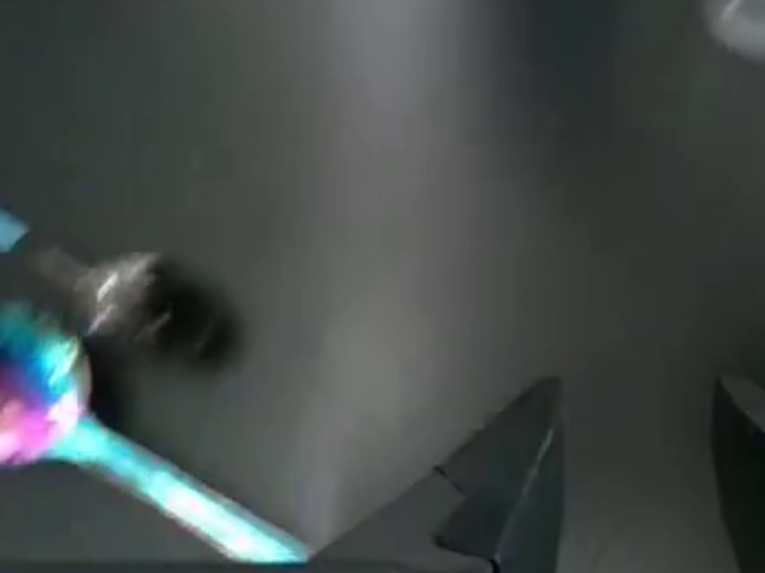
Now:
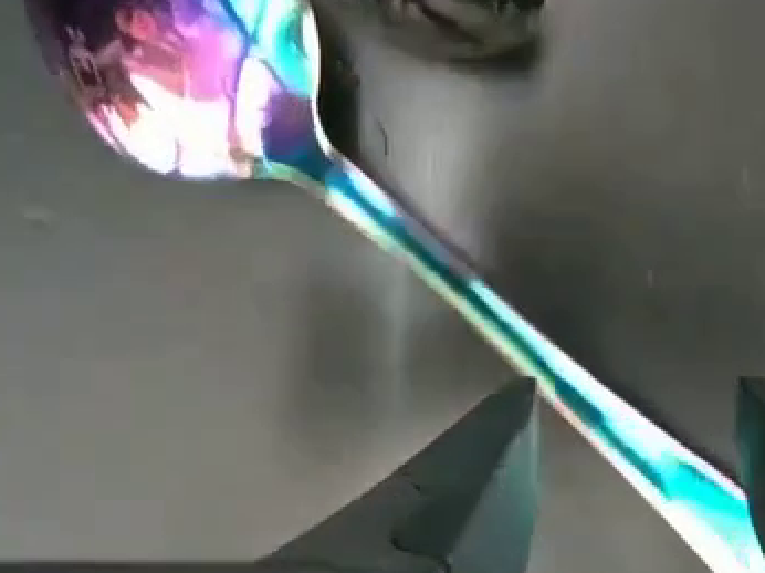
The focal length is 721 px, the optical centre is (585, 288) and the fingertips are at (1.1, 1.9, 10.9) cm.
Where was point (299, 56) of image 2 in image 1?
[87, 382]
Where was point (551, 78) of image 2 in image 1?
[250, 361]
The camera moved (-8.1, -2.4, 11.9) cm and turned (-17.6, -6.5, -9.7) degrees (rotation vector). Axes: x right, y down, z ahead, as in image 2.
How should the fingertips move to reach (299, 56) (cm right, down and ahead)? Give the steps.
Match in image 1: (87, 382)
Lens distortion: too large to triangulate
Depth by eye ≈ 11.9 cm
Right of the camera = (x - centre x) * depth / focal length = (299 - 585) * 11.9 / 721 = -4.7 cm
Down from the camera = (y - centre y) * depth / focal length = (56 - 288) * 11.9 / 721 = -3.8 cm
Offset = (right, down, depth) - fingertips = (-4.7, -3.8, 11.9) - (1.1, 1.9, 10.9) = (-5.8, -5.7, 1.0) cm
Would the fingertips close on that exact spot? no
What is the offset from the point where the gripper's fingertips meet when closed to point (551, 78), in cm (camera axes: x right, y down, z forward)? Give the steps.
Match in image 1: (250, 361)
Lens distortion: small
Without the rotation = (250, 361) rotated by (17.6, 6.5, 9.7) degrees = (349, 89)
Disparity in x = 349 - 551 = -202 px
Pixels from centre = 349 - 585 = -236 px
Depth = (focal length * move right - pixels from centre * move ahead) / disparity = (721 * (-8.1) - (-236) * 11.9) / (-202) = (-5840.1 - (-2808.4)) / (-202) = -3031.7 / (-202) = 15.0 cm
Right of the camera = (x - centre x) * depth / focal length = (551 - 585) * 15.0 / 721 = -0.7 cm
Down from the camera = (y - centre y) * depth / focal length = (78 - 288) * 15.0 / 721 = -4.4 cm
Offset = (right, down, depth) - fingertips = (-0.7, -4.4, 15.0) - (1.1, 1.9, 10.9) = (-1.8, -6.3, 4.1) cm
Would the fingertips close on that exact spot? no
